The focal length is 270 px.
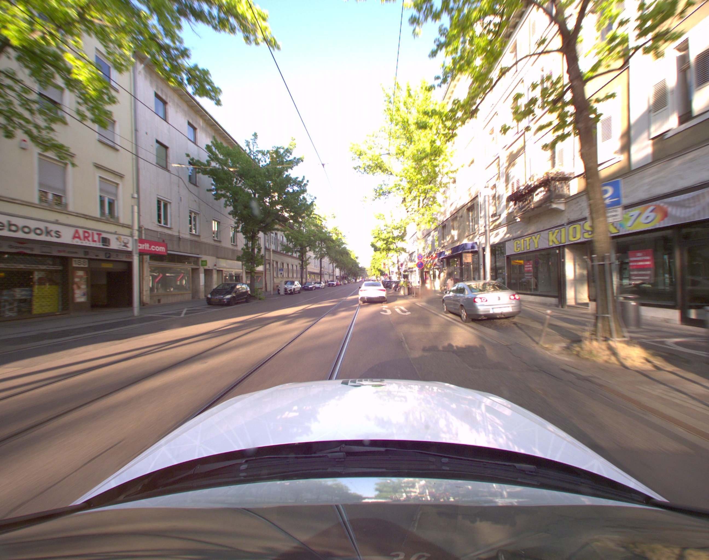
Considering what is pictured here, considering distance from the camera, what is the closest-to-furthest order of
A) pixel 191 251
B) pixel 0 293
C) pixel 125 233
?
pixel 0 293 → pixel 125 233 → pixel 191 251

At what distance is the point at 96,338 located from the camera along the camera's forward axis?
8.53 meters

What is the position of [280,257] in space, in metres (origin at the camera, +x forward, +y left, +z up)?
(43.79, 13.08, 3.45)

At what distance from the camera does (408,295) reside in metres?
23.6

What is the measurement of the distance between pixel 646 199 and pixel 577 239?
273 centimetres

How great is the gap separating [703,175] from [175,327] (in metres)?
16.4

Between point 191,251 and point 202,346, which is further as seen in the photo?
point 191,251

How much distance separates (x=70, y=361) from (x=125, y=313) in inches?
441

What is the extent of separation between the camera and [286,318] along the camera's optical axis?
37.8 feet

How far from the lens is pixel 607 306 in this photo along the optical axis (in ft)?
16.9

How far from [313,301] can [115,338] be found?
41.7ft

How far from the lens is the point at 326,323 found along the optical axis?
960cm

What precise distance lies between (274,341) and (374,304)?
9.88 m

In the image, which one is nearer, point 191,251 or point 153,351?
point 153,351

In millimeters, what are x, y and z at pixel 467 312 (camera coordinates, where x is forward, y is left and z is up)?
(9517, -3865, -1226)

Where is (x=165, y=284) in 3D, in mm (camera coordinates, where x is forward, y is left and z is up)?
(18859, 13790, -435)

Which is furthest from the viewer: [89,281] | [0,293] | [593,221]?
[89,281]

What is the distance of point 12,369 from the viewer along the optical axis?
538 centimetres

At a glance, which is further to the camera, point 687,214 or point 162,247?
point 162,247

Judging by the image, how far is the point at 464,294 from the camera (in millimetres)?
9504

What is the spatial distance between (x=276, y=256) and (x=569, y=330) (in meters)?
40.1

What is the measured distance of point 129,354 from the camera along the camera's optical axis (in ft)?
20.3

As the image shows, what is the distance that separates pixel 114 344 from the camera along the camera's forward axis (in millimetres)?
7390
